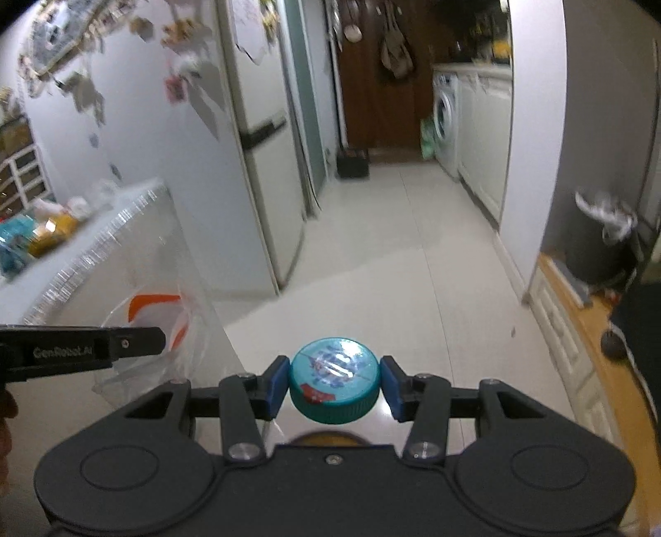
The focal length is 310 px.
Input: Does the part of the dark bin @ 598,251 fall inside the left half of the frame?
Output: no
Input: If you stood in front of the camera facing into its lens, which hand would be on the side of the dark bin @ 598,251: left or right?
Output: left
